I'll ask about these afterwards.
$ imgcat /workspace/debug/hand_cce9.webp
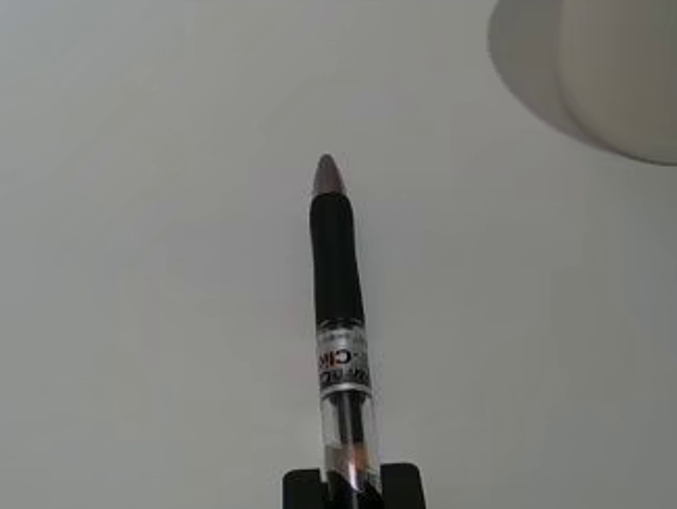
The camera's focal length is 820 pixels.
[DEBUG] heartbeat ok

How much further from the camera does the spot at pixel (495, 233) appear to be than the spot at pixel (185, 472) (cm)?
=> 3.4
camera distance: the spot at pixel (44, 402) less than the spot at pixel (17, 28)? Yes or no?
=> Yes
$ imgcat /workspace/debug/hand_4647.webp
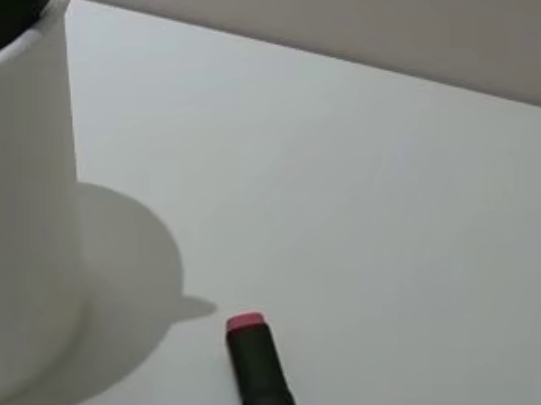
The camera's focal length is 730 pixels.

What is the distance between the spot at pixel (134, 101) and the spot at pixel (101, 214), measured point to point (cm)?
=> 5.9
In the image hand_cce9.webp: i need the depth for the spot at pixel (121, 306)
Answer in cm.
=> 20.1
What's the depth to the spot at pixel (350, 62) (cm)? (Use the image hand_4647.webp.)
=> 32.5
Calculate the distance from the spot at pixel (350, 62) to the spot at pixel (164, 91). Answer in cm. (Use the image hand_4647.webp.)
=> 8.2
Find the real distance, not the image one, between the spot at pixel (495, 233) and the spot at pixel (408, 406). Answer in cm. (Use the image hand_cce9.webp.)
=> 5.4
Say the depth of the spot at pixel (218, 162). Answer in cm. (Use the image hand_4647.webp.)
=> 28.3
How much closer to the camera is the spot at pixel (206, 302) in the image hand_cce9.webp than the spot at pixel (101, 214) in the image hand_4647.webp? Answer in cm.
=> 6.2
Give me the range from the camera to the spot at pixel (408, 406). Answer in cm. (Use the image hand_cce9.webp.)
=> 18.8
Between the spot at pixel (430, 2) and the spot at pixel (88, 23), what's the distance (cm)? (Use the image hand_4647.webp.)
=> 14.8
